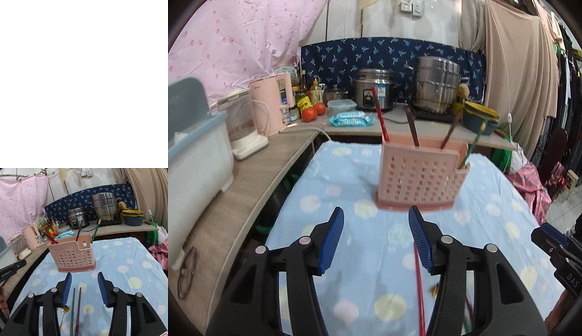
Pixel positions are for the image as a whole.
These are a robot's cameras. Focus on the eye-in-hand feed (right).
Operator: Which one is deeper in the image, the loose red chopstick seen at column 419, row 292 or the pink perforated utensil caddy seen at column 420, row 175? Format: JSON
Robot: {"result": "pink perforated utensil caddy"}
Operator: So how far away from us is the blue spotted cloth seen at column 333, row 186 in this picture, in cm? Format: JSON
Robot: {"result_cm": 37.1}
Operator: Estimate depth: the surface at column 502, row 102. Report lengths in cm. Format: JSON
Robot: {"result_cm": 88.0}
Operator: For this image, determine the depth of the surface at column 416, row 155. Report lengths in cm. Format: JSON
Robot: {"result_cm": 25.8}
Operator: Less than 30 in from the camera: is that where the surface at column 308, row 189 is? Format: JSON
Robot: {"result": true}
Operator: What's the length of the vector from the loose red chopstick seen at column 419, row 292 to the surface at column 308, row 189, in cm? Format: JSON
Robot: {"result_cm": 32.1}
